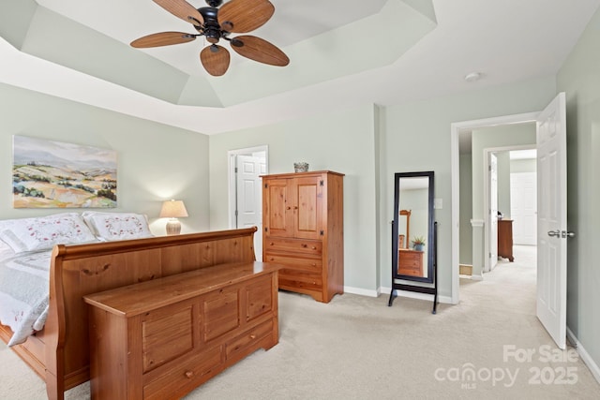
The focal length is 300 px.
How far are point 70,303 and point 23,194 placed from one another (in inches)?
93.8

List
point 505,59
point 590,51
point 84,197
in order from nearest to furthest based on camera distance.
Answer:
point 590,51
point 505,59
point 84,197

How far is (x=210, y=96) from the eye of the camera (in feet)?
13.0

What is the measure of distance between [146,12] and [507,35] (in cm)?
300

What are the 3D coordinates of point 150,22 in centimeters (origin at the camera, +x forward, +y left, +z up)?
(277, 139, 165)

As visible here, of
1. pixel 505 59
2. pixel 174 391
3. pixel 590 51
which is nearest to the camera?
pixel 174 391

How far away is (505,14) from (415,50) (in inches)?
25.7

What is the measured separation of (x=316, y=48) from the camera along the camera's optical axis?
3057 millimetres

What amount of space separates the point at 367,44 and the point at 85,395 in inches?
138

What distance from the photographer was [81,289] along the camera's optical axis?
1.78m

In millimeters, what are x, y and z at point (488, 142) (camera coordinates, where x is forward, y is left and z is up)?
(4691, -2978, 901)

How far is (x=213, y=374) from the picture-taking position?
6.41 ft

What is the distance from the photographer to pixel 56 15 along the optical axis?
2.62 m

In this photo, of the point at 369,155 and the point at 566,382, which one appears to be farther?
the point at 369,155

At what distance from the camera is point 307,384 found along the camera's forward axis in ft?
6.45

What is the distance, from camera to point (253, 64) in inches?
136

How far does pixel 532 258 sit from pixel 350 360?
5906mm

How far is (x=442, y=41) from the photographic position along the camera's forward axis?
2402 mm

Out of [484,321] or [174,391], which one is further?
[484,321]

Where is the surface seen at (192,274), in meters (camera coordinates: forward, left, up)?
(2.23, 0.81, -0.56)

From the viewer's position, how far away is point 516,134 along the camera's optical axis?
179 inches

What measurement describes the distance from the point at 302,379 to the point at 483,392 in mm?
1151
